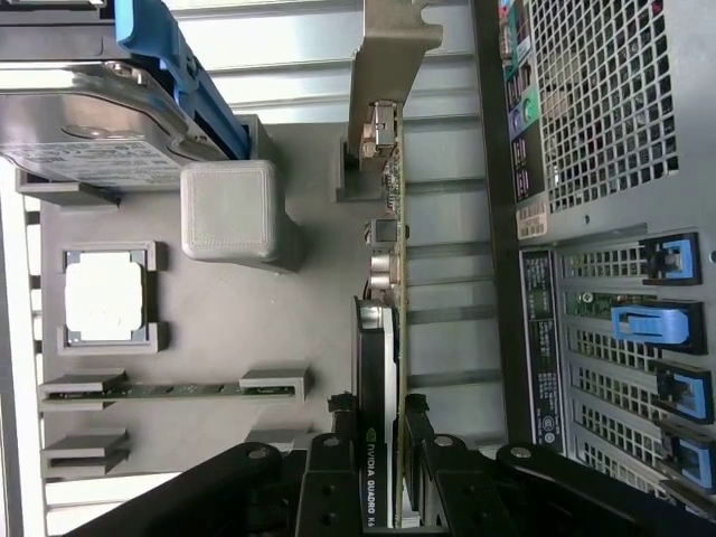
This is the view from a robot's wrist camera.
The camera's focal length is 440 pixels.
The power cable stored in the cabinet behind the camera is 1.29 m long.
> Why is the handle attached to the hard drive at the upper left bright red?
The handle attached to the hard drive is blue, not red.
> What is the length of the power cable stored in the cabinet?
1.29 m
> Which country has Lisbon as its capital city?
Portugal
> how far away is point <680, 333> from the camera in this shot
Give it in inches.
Around 5.3 inches.
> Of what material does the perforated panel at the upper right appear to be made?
Grey metal
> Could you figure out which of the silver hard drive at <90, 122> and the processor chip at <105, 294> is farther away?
Probably the processor chip.
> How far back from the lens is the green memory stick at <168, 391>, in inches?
The green memory stick at <168, 391> sits about 9.9 inches away.
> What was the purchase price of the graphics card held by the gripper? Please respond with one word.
Unknown
